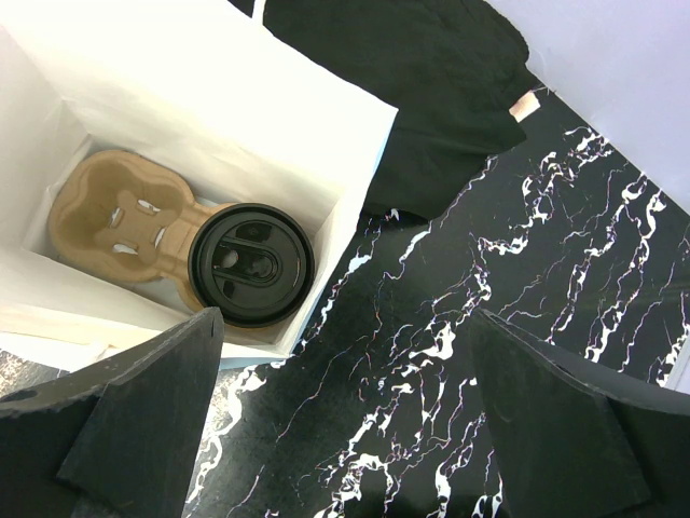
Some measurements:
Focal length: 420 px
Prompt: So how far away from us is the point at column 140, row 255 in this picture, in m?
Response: 0.393 m

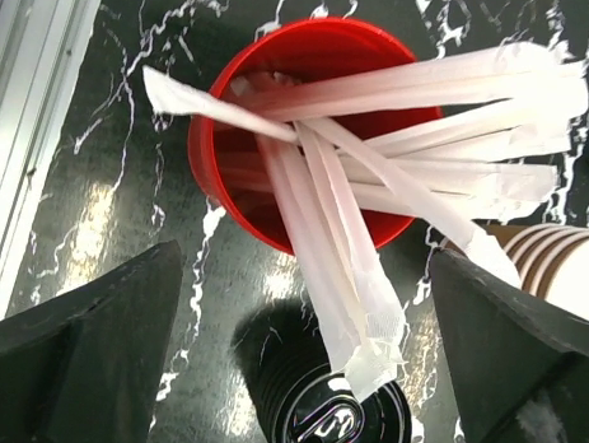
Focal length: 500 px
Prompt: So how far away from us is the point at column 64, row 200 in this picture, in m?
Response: 0.328 m

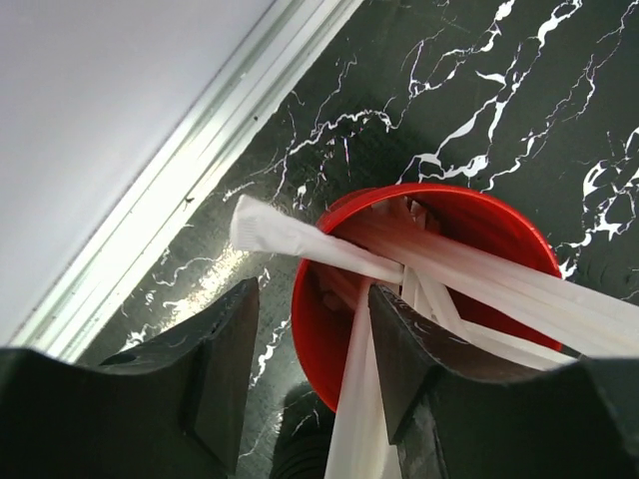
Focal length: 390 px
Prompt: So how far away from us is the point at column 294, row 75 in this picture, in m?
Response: 0.290 m

